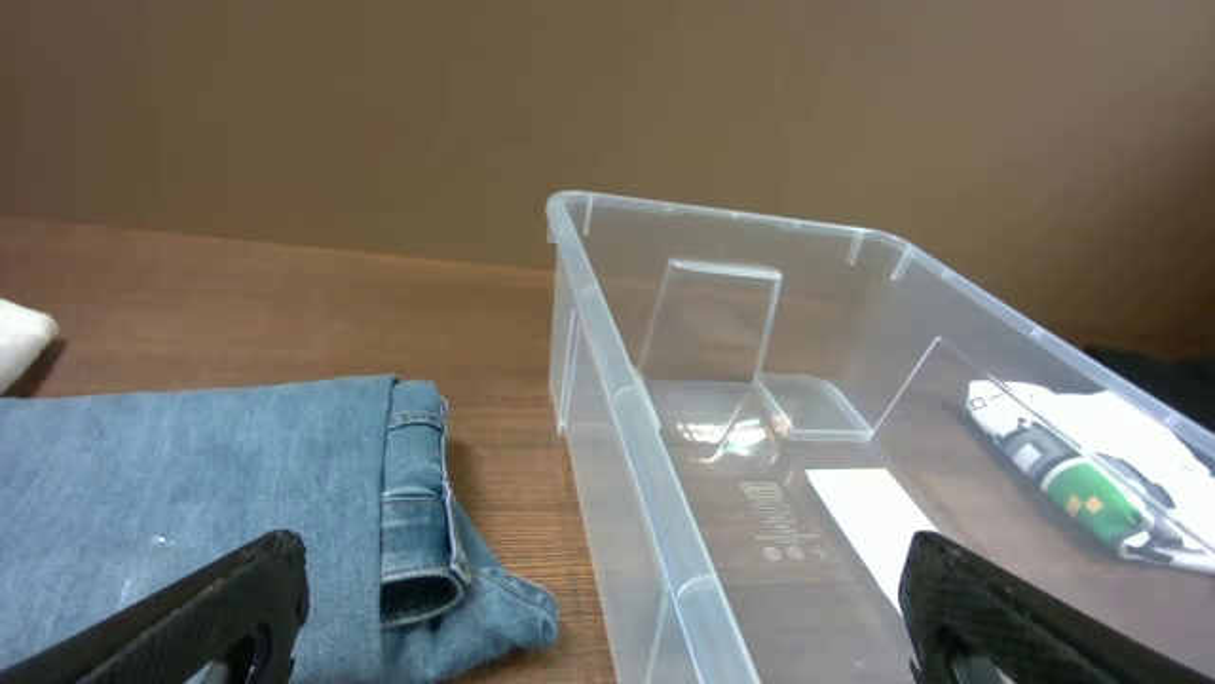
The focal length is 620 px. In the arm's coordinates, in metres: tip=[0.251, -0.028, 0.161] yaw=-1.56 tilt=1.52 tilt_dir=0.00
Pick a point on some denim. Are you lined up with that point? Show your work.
Denim: at (149, 477)
Going straight down, the gripper lands: below the picture
Error right in the picture ≈ -0.174 m
Error up in the picture ≈ 0.132 m
Picture right, in the arm's axes = (cos(yaw), sin(yaw)) = (cos(-1.56), sin(-1.56)) = (0.011, -1.000)
Picture up, in the arm's axes = (-sin(yaw), cos(yaw)) = (1.000, 0.011)
Move = error right × picture right + error up × picture up = -0.174 × (0.011, -1.000) + 0.132 × (1.000, 0.011) = (0.130, 0.175) m
New position = tip + move = (0.251, -0.028) + (0.130, 0.175) = (0.381, 0.147) m
Length of the move = √(0.130² + 0.175²) = 0.218 m
Lined up (within 0.02 m)? 0.218 ≥ 0.02, so no
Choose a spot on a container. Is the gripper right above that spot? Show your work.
Container: at (783, 367)
Going straight down, the gripper lands: below the picture
Error right in the picture ≈ 0.172 m
Error up in the picture ≈ 0.359 m
Picture right, in the arm's axes = (cos(yaw), sin(yaw)) = (cos(-1.56), sin(-1.56)) = (0.011, -1.000)
Picture up, in the arm's axes = (-sin(yaw), cos(yaw)) = (1.000, 0.011)
Move = error right × picture right + error up × picture up = 0.172 × (0.011, -1.000) + 0.359 × (1.000, 0.011) = (0.361, -0.168) m
New position = tip + move = (0.251, -0.028) + (0.361, -0.168) = (0.612, -0.196) m
Length of the move = √(0.361² + (-0.168)²) = 0.398 m
Lined up (within 0.02 m)? 0.398 ≥ 0.02, so no
